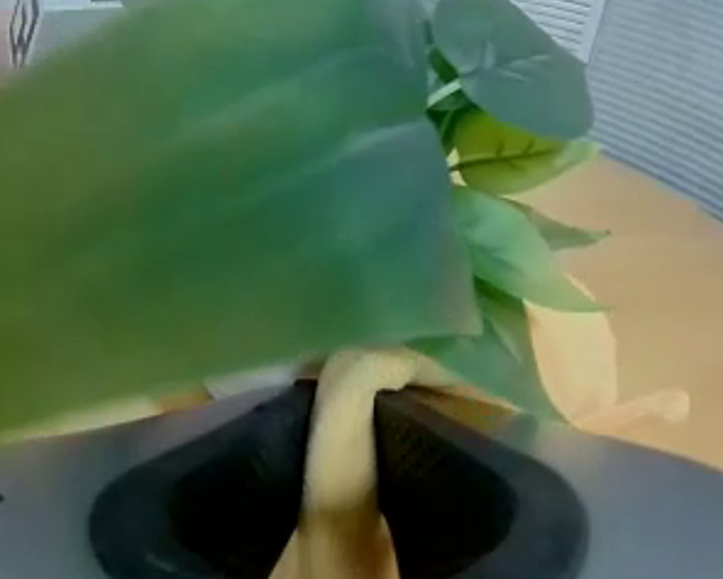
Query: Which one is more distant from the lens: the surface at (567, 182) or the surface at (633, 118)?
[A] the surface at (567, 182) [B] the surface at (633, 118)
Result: B
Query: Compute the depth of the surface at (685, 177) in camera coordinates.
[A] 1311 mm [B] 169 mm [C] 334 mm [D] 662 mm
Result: D
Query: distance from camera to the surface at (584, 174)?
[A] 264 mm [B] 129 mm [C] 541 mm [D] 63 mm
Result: C
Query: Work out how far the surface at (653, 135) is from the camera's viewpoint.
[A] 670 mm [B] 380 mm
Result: A
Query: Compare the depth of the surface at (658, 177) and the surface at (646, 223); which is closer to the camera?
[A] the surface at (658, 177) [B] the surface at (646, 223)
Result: B
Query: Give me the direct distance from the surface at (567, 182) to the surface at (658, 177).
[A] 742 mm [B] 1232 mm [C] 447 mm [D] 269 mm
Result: C
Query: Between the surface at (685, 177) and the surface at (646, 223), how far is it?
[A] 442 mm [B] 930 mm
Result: A
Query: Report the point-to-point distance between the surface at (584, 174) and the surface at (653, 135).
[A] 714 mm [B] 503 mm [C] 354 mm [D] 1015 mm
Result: C
